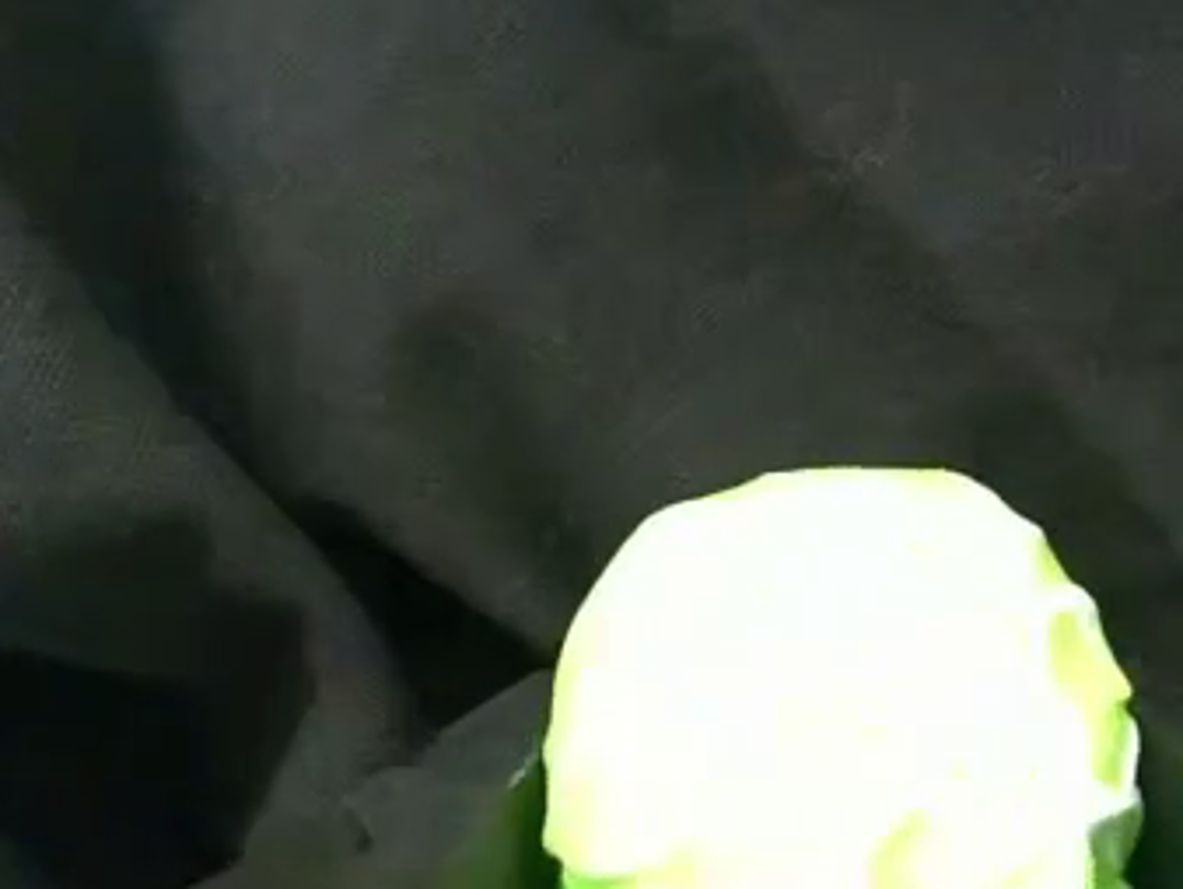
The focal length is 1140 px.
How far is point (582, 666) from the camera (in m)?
0.082
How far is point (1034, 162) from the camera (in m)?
0.097
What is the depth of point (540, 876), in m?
0.083
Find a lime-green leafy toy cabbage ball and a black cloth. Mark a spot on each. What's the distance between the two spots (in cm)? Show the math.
Lime-green leafy toy cabbage ball: at (845, 740), depth ≈ 7.3 cm
Black cloth: at (264, 239), depth ≈ 9.7 cm
Offset across the image ≈ 6.2 cm
Depth offset = 9.7 − 7.3 = 2.4 cm
Straight-line distance = √(offset across the image² + depth offset²) = √(6.2² + 2.4²) = 6.6 cm
